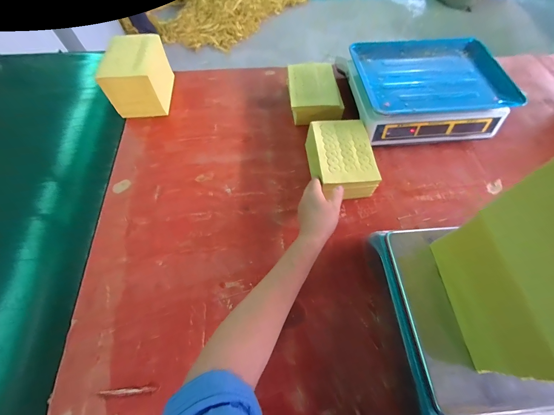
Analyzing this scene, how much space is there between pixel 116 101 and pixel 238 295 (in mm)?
526

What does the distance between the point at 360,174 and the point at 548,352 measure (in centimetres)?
32.0

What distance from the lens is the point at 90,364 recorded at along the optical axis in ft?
1.259

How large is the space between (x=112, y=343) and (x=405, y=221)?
0.574 m

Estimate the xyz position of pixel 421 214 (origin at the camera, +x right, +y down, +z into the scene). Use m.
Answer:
(0.296, 0.014, 0.495)

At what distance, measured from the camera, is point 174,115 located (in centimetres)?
62.7

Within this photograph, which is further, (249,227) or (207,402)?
(249,227)

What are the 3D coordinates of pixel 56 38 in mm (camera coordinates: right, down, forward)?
(-1318, -1012, 1444)

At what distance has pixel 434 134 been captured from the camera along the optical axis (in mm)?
543

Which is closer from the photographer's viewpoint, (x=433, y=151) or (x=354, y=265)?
(x=354, y=265)

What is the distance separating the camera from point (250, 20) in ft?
7.068

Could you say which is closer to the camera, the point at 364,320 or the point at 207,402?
the point at 207,402

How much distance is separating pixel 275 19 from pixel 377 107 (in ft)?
6.620

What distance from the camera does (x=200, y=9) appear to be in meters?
2.065

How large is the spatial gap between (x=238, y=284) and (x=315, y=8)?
2344 millimetres

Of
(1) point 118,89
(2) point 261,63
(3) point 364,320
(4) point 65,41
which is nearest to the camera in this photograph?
(3) point 364,320

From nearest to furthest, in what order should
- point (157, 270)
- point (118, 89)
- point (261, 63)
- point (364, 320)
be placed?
point (364, 320) → point (157, 270) → point (118, 89) → point (261, 63)

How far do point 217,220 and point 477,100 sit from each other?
0.606m

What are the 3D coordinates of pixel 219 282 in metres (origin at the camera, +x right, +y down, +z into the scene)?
(-0.105, 0.137, 0.444)

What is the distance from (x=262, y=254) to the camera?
18.30 inches

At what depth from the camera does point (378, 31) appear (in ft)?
6.371

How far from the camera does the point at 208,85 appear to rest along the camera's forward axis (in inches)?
25.98

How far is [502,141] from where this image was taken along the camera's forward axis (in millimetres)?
587
